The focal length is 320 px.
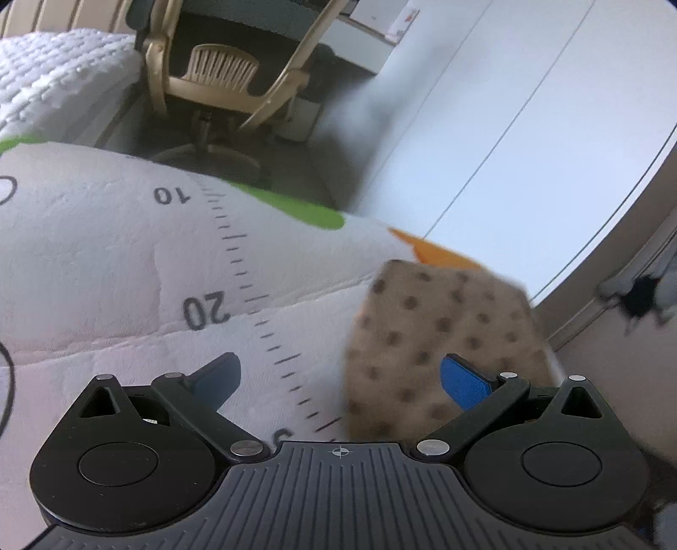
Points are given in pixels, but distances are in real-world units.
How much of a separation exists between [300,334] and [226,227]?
94mm

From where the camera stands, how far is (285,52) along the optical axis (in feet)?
2.384

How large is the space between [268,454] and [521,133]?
0.906 m

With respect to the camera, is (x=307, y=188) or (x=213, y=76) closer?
(x=213, y=76)

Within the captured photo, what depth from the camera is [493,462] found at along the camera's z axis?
0.170ft

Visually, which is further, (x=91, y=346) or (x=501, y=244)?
(x=501, y=244)

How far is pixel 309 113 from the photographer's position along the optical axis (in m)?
1.641

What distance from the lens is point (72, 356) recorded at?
122 millimetres

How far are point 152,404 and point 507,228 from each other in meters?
0.834

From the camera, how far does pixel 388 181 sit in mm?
1157

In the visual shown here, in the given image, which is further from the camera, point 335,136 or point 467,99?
point 335,136

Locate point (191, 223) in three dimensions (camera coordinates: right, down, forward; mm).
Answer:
(-104, -40, 204)

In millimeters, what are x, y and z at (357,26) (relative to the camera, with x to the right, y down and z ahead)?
(82, -1092, 1040)

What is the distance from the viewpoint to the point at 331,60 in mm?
832

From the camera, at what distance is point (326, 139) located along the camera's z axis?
159.1cm

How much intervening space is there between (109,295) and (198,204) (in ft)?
0.321

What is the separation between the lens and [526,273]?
0.677 meters

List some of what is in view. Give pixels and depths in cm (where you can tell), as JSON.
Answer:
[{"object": "dotted tan garment", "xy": [440, 334]}, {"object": "chair", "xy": [220, 81], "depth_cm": 70.3}, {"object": "white mat", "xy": [106, 254], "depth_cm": 15.9}]
